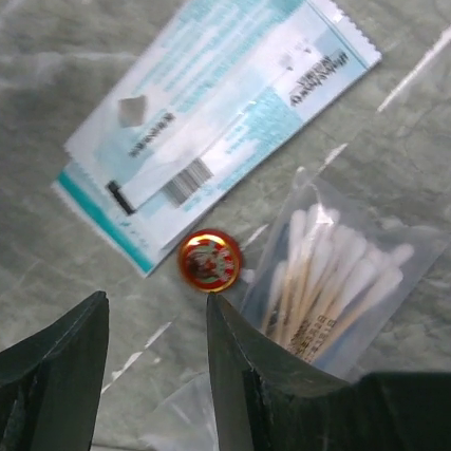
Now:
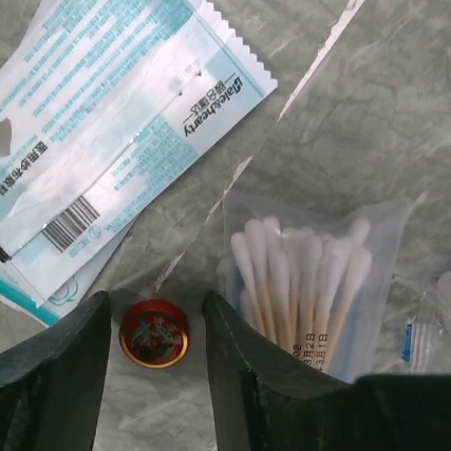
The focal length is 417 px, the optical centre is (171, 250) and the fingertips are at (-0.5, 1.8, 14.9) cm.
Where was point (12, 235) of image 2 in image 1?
[138, 191]
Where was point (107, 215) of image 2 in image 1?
[218, 176]
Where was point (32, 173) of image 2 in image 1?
[159, 139]
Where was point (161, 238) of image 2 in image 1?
[251, 206]
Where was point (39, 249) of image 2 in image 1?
[159, 204]
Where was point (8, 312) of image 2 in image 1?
[109, 251]
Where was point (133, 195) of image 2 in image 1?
[243, 158]
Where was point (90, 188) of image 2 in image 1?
[206, 152]
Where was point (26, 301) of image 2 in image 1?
[128, 244]
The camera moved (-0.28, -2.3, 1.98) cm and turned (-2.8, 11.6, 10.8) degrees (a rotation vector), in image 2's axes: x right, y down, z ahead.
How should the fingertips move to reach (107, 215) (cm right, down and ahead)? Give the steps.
Match in image 1: (218, 176)
Lens distortion: small
With the camera's turn undone = (218, 176) rotated by (2.8, -11.6, -10.8) degrees = (117, 155)
Shift in y = 155 - 215 = -60 px
Pixels from centre = 155 - 250 = -95 px
Depth = (focal length · move down - pixels from centre · move ahead) / shift = (417 · (-2.3) - (-95) · 1.98) / (-60) = (-959.1 - (-188.1)) / (-60) = -771 / (-60) = 12.8 cm
Right of the camera = (x - centre x) · depth / focal length = (107 - 171) · 12.8 / 417 = -2.0 cm
Down from the camera = (y - centre y) · depth / focal length = (215 - 250) · 12.8 / 417 = -1.1 cm
From the fingertips = (right, down, depth) - fingertips = (-2.0, -1.1, 12.8) - (-0.5, 1.8, 14.9) = (-1.5, -2.9, -2.1) cm
If I closed now, would that point be between the fingertips? no
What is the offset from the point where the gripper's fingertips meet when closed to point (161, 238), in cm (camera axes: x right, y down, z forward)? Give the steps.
Match in image 1: (251, 206)
Lens distortion: small
With the camera's turn undone = (251, 206) rotated by (2.8, -11.6, -10.8) degrees = (155, 180)
Shift in y = 180 - 238 = -58 px
Pixels from centre = 180 - 250 = -70 px
Depth = (focal length · move down - pixels from centre · move ahead) / shift = (417 · (-2.3) - (-70) · 1.98) / (-58) = (-959.1 - (-138.6)) / (-58) = -820.5 / (-58) = 14.1 cm
Right of the camera = (x - centre x) · depth / focal length = (161 - 171) · 14.1 / 417 = -0.3 cm
Down from the camera = (y - centre y) · depth / focal length = (238 - 250) · 14.1 / 417 = -0.4 cm
From the fingertips = (right, down, depth) - fingertips = (-0.3, -0.4, 14.1) - (-0.5, 1.8, 14.9) = (0.2, -2.2, -0.8) cm
If I closed now, would that point be between the fingertips? no
